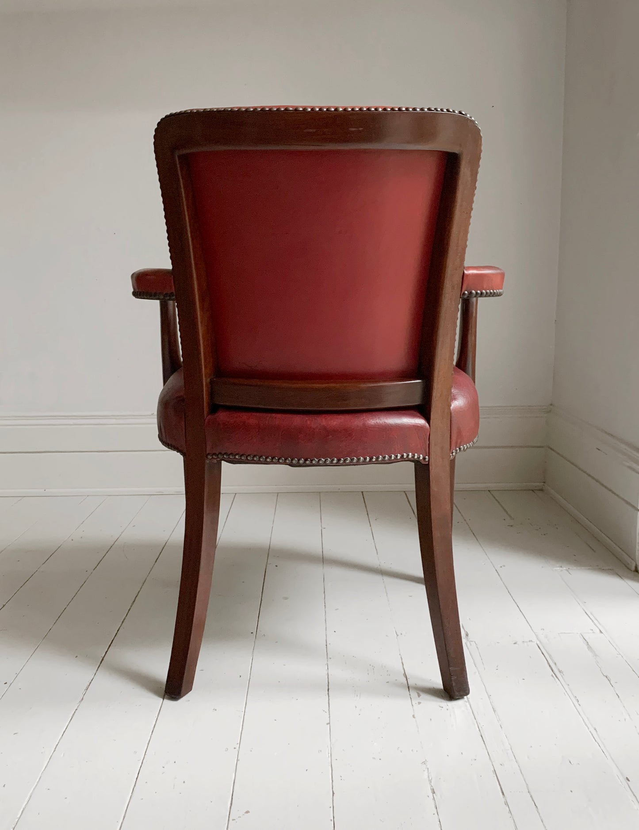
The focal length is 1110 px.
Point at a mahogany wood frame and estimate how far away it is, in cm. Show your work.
Position in the image: (329, 393)
Opposite edges: (316, 111), (445, 688)
Size in the image = √((445 - 316)² + (688 - 111)²) = 591 px
Real size ≈ 92.9 cm
Distance = focal length × real size / size in the image = 1110 × 92.9 / 591 = 174.5 cm
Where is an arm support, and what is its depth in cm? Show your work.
Position in the image: (469, 309)
Opposite edges: (461, 370), (484, 265)
Size in the image = √((484 - 461)² + (370 - 265)²) = 107 px
Real size ≈ 19.2 cm
Distance = focal length × real size / size in the image = 1110 × 19.2 / 107 = 199.2 cm
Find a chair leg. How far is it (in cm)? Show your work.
Position in the image: (195, 573)
Opposite edges: (178, 699), (208, 460)
Size in the image = √((208 - 178)² + (699 - 460)²) = 241 px
Real size ≈ 39.7 cm
Distance = focal length × real size / size in the image = 1110 × 39.7 / 241 = 182.9 cm
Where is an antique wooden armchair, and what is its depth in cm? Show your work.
Position in the image: (319, 319)
Opposite edges: (186, 692), (319, 107)
Size in the image = √((319 - 186)² + (692 - 107)²) = 600 px
Real size ≈ 93.8 cm
Distance = focal length × real size / size in the image = 1110 × 93.8 / 600 = 173.5 cm
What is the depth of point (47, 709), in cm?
180.2
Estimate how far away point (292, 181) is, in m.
1.64
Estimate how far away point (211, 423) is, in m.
1.77
